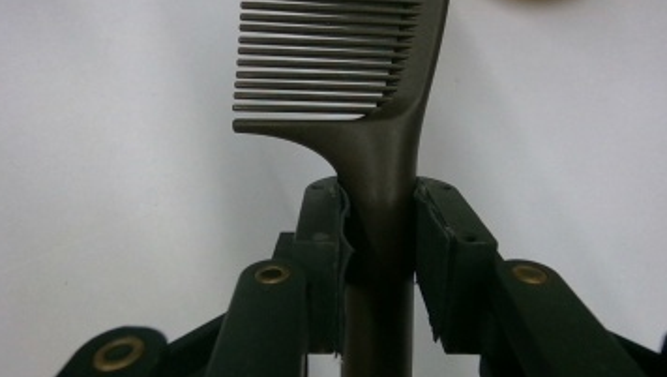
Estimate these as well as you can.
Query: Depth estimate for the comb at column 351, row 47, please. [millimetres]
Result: Looks like 81 millimetres.
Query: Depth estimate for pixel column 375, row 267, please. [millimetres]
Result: Looks like 88 millimetres.
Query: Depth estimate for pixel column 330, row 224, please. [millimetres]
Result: Looks like 76 millimetres.
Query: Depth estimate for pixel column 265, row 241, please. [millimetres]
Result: Looks like 164 millimetres.
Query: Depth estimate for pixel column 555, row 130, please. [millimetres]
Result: Looks like 182 millimetres.
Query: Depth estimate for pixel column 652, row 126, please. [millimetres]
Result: Looks like 185 millimetres.
